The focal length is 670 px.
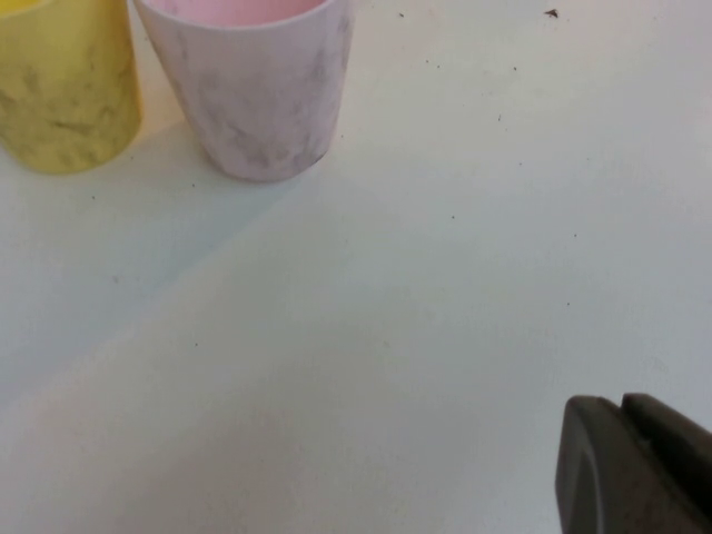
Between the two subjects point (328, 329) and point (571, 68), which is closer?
point (328, 329)

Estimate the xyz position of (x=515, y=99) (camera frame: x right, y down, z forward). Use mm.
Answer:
(75, -81, 310)

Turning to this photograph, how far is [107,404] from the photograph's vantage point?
229mm

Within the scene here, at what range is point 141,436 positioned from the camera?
0.223 meters

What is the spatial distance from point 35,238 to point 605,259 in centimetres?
22.3

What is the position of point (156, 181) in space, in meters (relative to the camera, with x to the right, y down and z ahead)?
(-0.082, -0.039, 0.281)

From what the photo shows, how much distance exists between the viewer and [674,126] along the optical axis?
0.301m

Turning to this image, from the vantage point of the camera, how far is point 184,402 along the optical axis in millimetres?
229

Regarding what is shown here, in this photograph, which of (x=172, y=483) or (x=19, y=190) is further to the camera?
(x=19, y=190)

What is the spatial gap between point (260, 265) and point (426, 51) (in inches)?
5.62

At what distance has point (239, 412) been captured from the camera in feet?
0.747

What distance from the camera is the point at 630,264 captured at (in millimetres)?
262

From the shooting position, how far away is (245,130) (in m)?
0.245

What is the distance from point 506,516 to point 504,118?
0.570ft

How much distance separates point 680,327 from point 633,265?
0.029m

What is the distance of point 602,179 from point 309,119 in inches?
5.01

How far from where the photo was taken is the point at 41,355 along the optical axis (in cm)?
23.8

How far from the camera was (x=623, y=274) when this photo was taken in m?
0.260

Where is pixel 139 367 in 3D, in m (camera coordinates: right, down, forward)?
(-0.074, 0.032, 0.236)

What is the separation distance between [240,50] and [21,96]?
0.086m

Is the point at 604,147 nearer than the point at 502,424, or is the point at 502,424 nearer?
the point at 502,424
